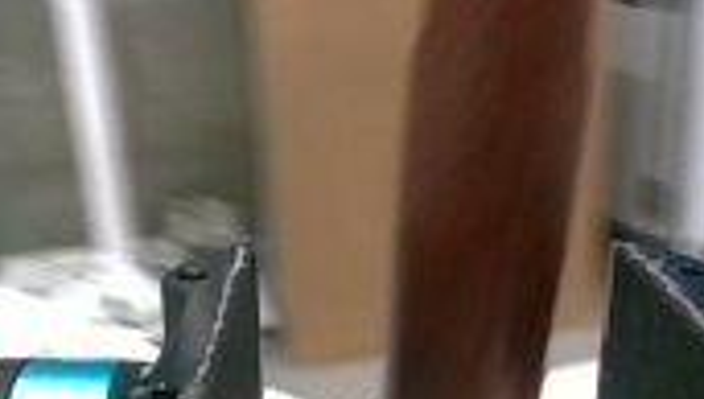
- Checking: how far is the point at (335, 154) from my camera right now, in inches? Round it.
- roughly 77 inches
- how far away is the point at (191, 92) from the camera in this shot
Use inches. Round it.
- roughly 100 inches
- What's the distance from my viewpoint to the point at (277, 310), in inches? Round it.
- roughly 80 inches
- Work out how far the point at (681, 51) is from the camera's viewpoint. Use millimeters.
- roughly 2277 millimeters
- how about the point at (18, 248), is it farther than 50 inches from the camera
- yes
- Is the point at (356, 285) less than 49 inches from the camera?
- no
